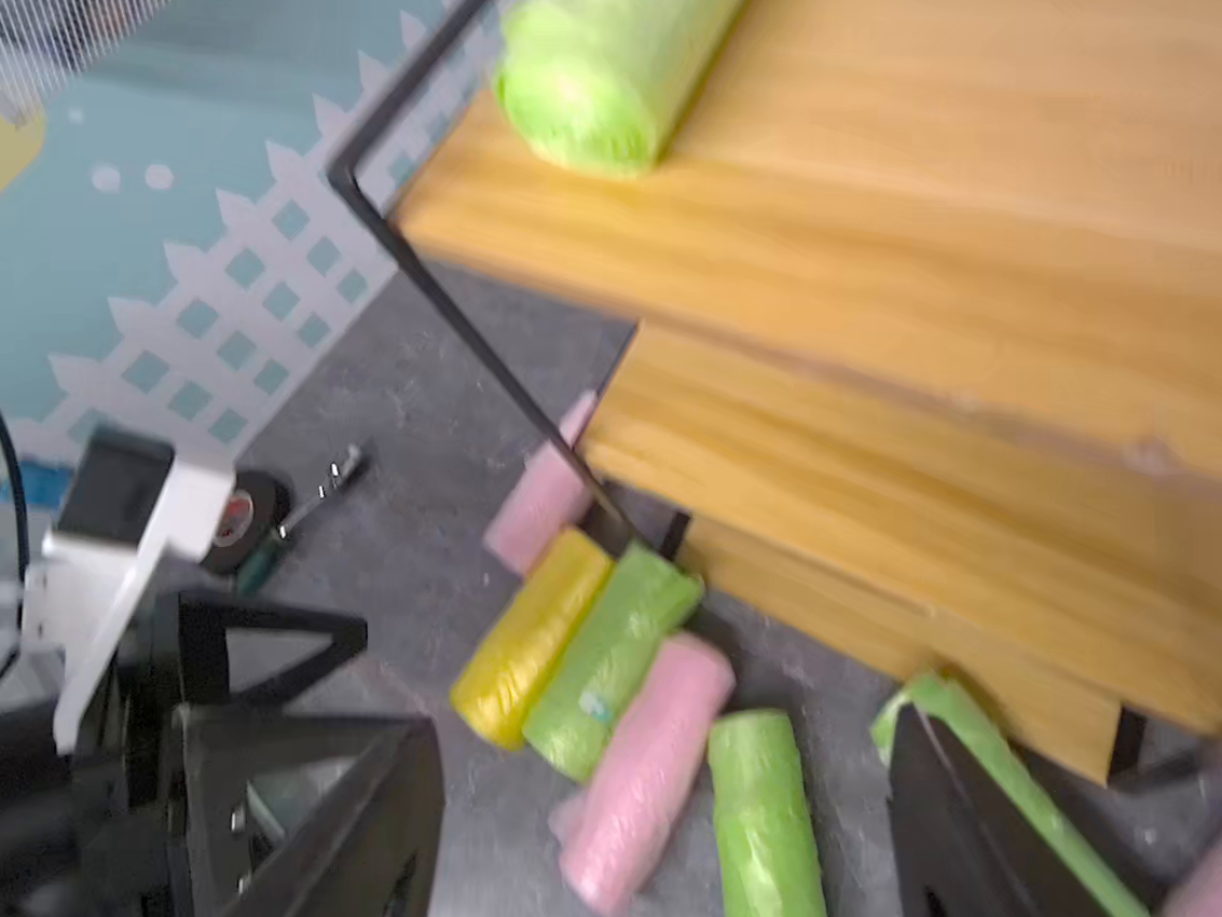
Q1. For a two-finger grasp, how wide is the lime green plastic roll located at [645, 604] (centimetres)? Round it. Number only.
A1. 5

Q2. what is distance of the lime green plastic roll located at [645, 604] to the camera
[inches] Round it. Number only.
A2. 18

